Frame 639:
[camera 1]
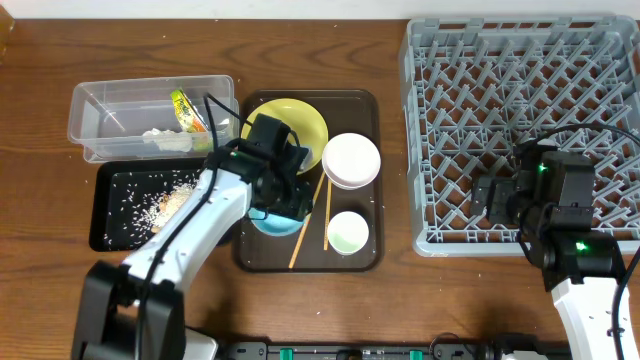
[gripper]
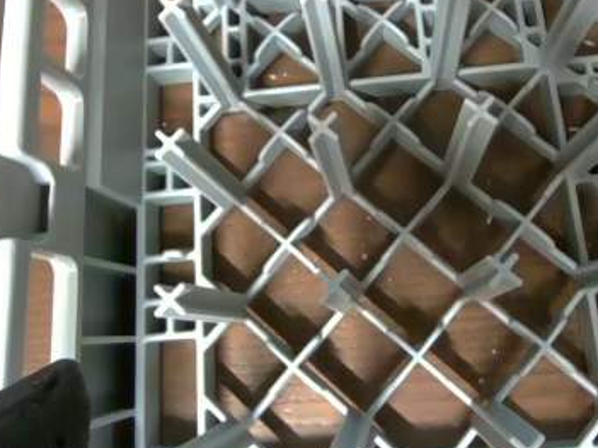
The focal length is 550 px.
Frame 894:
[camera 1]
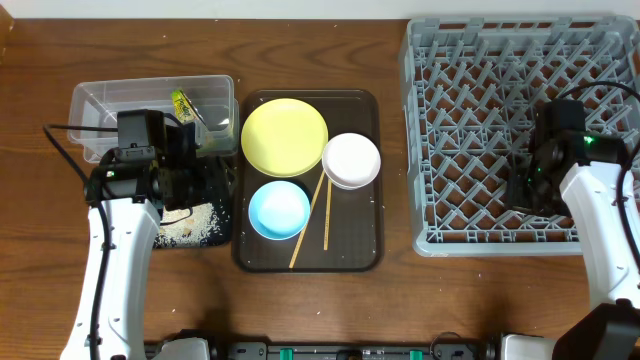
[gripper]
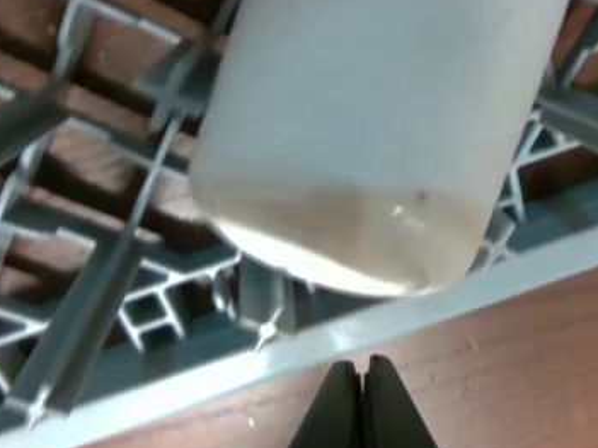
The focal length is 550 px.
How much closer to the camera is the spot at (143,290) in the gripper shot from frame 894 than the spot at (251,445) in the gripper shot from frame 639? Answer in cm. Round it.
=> 4 cm
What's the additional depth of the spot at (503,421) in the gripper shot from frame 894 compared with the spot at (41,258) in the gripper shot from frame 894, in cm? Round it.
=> 5 cm
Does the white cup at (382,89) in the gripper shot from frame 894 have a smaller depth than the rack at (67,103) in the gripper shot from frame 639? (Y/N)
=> Y
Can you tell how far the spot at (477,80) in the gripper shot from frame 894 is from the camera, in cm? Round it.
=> 11 cm
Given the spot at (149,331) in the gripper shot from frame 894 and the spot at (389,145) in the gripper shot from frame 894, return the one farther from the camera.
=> the spot at (149,331) in the gripper shot from frame 894
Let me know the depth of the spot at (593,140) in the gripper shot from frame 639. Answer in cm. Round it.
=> 21 cm
